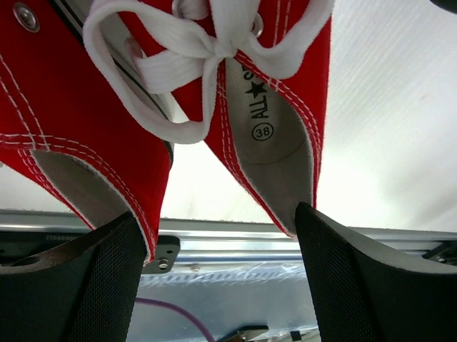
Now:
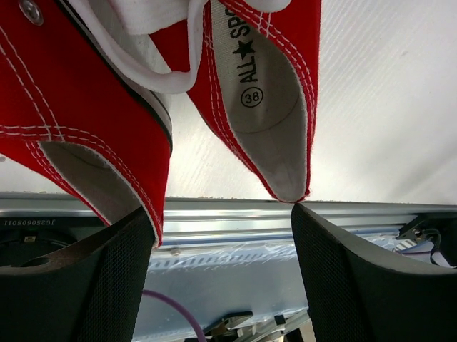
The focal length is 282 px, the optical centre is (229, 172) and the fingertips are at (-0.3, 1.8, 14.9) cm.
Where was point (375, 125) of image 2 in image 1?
[395, 159]
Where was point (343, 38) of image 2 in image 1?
[361, 85]
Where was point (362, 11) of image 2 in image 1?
[379, 63]
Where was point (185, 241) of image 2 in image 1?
[205, 258]
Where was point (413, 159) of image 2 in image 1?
[435, 190]
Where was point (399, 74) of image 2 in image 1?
[418, 115]
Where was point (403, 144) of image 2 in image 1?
[424, 177]
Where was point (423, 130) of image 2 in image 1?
[445, 164]
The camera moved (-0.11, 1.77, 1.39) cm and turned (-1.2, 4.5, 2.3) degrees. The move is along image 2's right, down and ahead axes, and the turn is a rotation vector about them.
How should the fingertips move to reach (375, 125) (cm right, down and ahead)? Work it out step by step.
Same point in image 1: (395, 159)
Lens distortion: small
Without the rotation = (395, 159) rotated by (1.2, -4.5, -2.3) degrees = (366, 148)
Shift in y = 148 - 125 = 23 px
Pixels from centre = 148 - 172 = -24 px
Depth = (focal length * move down - pixels from centre * move ahead) / shift = (282 * 1.77 - (-24) * 1.39) / 23 = (499.14 - (-33.36)) / 23 = 532.5 / 23 = 23.2 cm
Right of the camera ~ 12.3 cm
Down from the camera ~ -4.0 cm
From the fingertips = (right, down, depth) - fingertips = (12.3, -4.0, 23.2) - (-0.3, 1.8, 14.9) = (12.6, -5.8, 8.3) cm
Is that point where the fingertips would close? no
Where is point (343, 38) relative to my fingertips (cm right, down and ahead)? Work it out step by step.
Same point in image 1: (361, 85)
Lens distortion: small
Without the rotation = (361, 85) rotated by (1.2, -4.5, -2.3) degrees = (332, 77)
Shift in y = 77 - 38 = 39 px
Pixels from centre = 77 - 172 = -95 px
Depth = (focal length * move down - pixels from centre * move ahead) / shift = (282 * 1.77 - (-95) * 1.39) / 39 = (499.14 - (-132.05)) / 39 = 631.19 / 39 = 16.2 cm
Right of the camera ~ 6.7 cm
Down from the camera ~ -7.9 cm
From the fingertips = (right, down, depth) - fingertips = (6.7, -7.9, 16.2) - (-0.3, 1.8, 14.9) = (7.0, -9.7, 1.3) cm
Is that point where the fingertips would close? no
